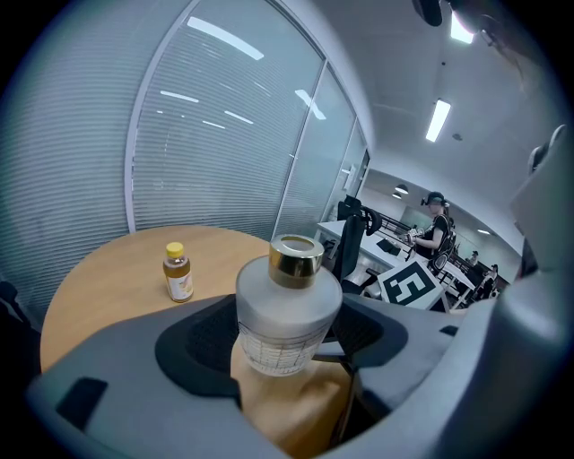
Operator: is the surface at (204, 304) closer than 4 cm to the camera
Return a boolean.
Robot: False
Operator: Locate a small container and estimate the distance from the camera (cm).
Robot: (287, 309), 5.9 cm
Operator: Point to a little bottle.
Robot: (178, 273)
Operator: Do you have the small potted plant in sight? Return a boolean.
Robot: False
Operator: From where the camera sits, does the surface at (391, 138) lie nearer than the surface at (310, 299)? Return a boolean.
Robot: False
